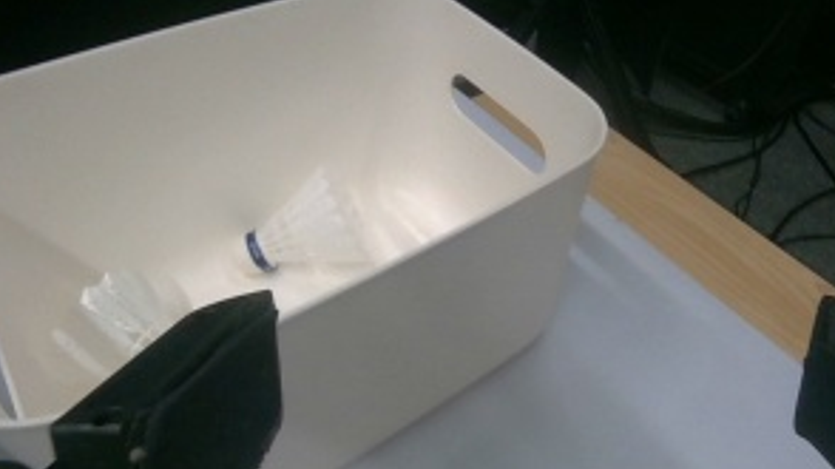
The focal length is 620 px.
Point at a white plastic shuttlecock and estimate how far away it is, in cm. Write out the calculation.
Pixel: (308, 231)
Edge pixels: (263, 225), (356, 215)
Apparent span = √((356 - 263)² + (225 - 215)²) = 94 px
Physical span ≈ 6.2 cm
Distance from the camera = focal length × physical span / apparent span = 620 × 6.2 / 94 = 40.9 cm
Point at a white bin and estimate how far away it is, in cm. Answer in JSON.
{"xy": [89, 166], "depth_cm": 30.5}
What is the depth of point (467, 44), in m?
0.330
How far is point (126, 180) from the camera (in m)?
0.322
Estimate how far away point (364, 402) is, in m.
0.268
